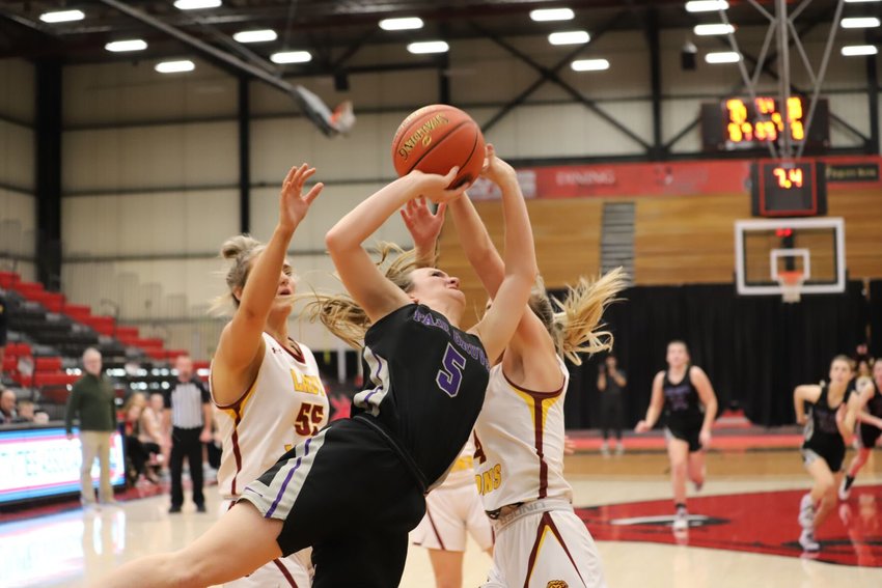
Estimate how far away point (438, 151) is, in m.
3.199
